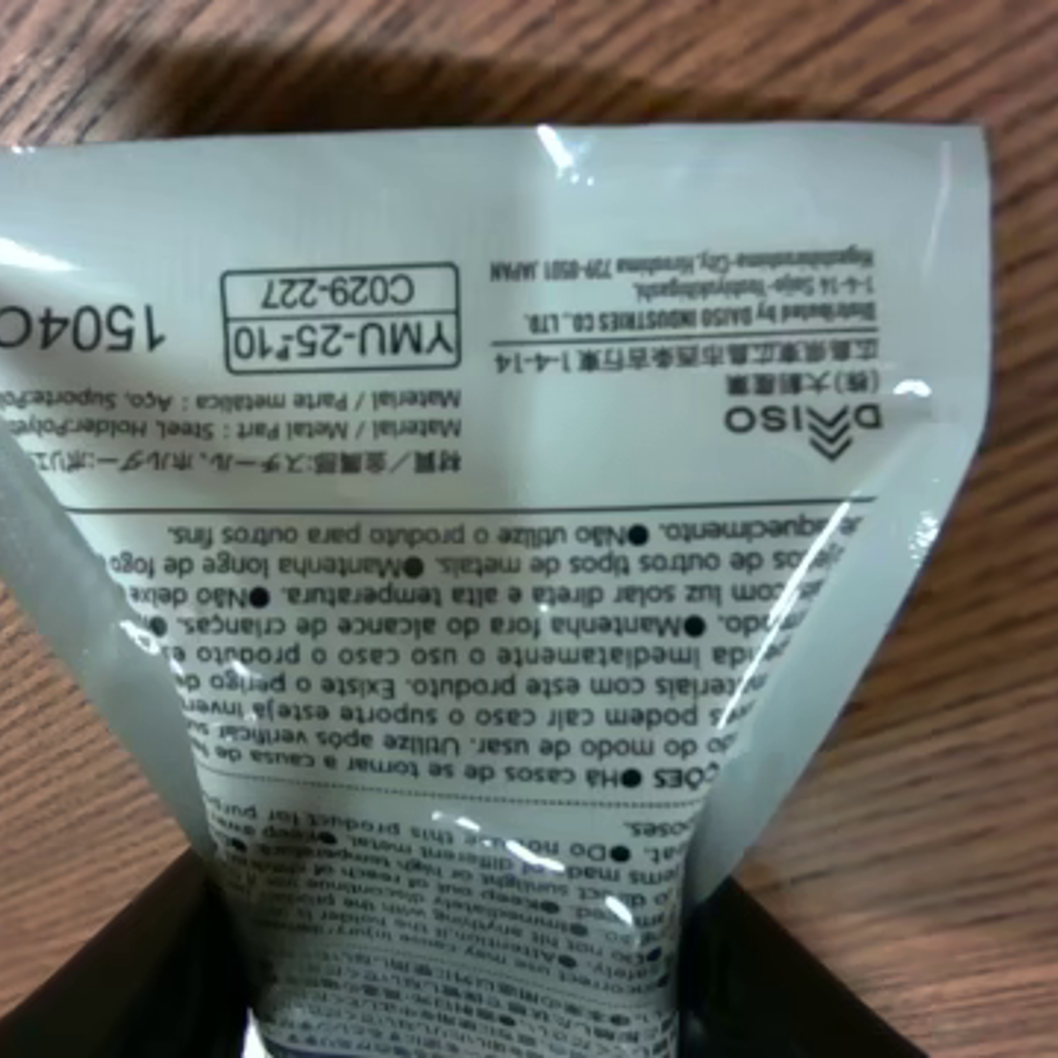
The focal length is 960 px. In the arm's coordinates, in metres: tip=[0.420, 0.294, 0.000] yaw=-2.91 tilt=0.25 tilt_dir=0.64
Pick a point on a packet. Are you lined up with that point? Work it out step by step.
Packet: at (401, 504)
Going straight down, the gripper lands at: (450, 876)
Offset right in the image ≈ -0.002 m
Offset up in the image ≈ 0.046 m
Image right, in the arm's axes = (cos(yaw), sin(yaw)) = (cos(-2.91), sin(-2.91)) = (-0.973, -0.230)
Image up, in the arm's axes = (-sin(yaw), cos(yaw)) = (0.230, -0.973)
Move = offset right × image right + offset up × image up = -0.002 × (-0.973, -0.230) + 0.046 × (0.230, -0.973) = (0.013, -0.044) m
Target = tip + move = (0.420, 0.294) + (0.013, -0.044) = (0.433, 0.250) m
Distance to move = √(0.013² + (-0.044)²) = 0.046 m
Lined up (within 0.02 m)? 0.046 ≥ 0.02, so no
